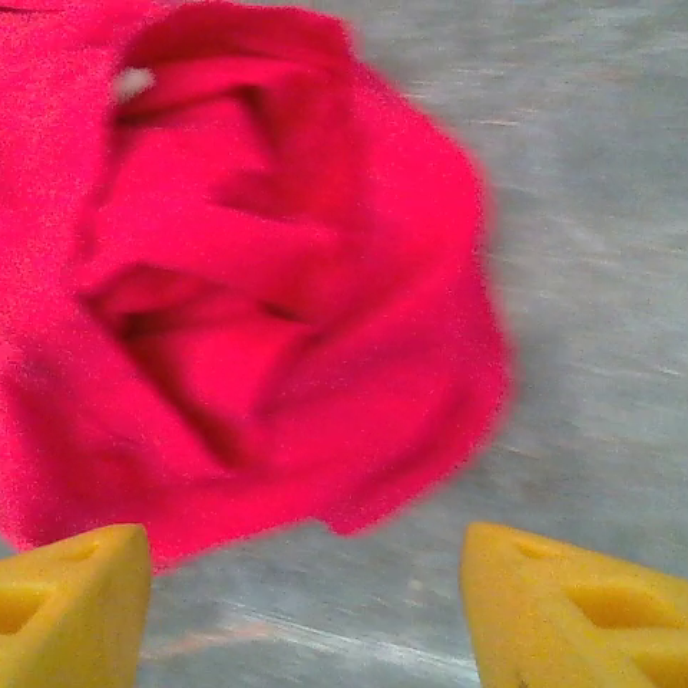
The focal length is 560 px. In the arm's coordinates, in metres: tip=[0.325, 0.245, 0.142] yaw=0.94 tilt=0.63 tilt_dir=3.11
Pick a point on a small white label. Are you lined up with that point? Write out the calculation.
Small white label: at (132, 85)
Going straight down, the gripper lands at: (420, 457)
Error right in the picture: about -0.091 m
Error up in the picture: about 0.129 m
Picture right, in the arm's axes = (cos(yaw), sin(yaw)) = (cos(0.94), sin(0.94)) = (0.590, 0.808)
Picture up, in the arm's axes = (-sin(yaw), cos(yaw)) = (-0.808, 0.590)
Move = error right * picture right + error up * picture up = -0.091 * (0.590, 0.808) + 0.129 * (-0.808, 0.590) = (-0.158, 0.003) m
Target = tip + move = (0.325, 0.245) + (-0.158, 0.003) = (0.167, 0.248) m
Length of the move = sqrt((-0.158)^2 + 0.003^2) = 0.158 m
Lined up (within 0.02 m)? 0.158 >= 0.02, so no
